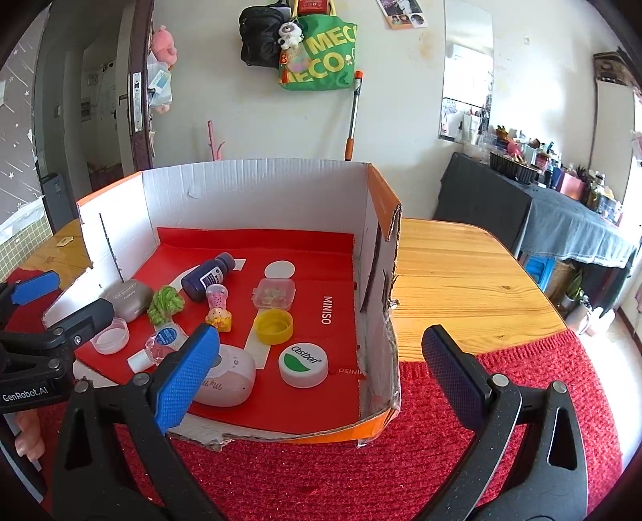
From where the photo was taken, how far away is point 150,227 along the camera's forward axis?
0.904 ft

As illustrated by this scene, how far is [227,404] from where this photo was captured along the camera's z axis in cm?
11.8

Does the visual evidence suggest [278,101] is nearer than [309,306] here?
No

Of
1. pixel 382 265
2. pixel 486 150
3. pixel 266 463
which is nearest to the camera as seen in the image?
pixel 266 463

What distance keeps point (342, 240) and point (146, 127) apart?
89.4cm

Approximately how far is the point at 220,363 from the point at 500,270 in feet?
1.138

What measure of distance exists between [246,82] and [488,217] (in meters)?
1.262

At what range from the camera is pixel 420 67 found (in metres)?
0.870

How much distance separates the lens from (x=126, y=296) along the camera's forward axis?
7.11 inches

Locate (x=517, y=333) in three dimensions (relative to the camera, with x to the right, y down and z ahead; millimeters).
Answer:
(204, 81, 184)

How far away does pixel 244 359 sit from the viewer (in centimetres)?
14.0

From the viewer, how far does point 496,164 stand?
0.763m

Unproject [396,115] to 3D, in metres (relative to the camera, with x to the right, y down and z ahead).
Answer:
(0.380, -0.685, 1.032)

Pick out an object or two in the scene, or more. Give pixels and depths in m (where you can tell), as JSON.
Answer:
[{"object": "pink case", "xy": [229, 379], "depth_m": 0.123}, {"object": "red mat", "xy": [321, 473]}, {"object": "wooden table", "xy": [462, 281], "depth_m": 0.261}, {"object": "white Cestbon lid", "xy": [304, 365], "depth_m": 0.142}]

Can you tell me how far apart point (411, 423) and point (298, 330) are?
11.2 cm

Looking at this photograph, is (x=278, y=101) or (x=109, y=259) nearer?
(x=109, y=259)

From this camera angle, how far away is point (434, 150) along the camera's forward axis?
1.102 metres

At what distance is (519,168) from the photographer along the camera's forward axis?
0.650 meters
